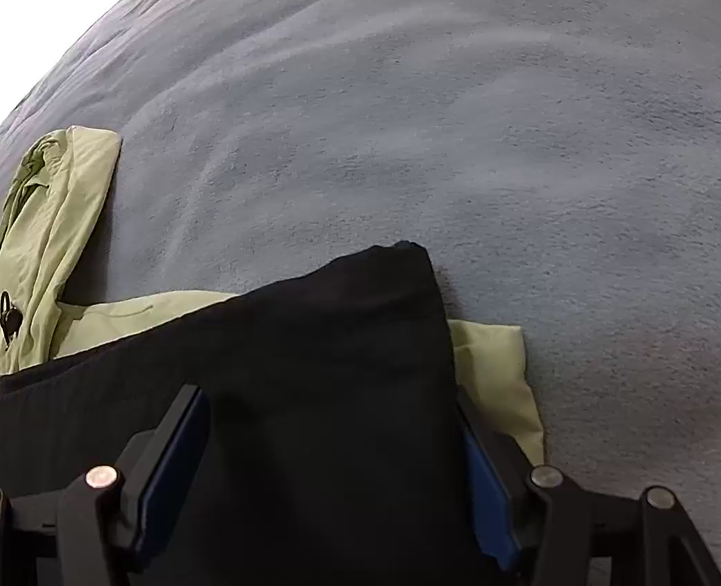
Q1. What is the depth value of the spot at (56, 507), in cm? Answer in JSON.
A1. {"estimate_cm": 6.0}

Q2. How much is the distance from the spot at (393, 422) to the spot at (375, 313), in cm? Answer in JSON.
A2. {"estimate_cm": 3.4}

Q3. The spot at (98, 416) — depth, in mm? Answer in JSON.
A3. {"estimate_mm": 145}

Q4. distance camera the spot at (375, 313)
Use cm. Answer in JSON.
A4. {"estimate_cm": 12.8}

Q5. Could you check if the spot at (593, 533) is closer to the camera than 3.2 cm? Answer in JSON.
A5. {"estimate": false}

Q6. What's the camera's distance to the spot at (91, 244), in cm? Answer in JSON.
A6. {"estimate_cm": 23.3}

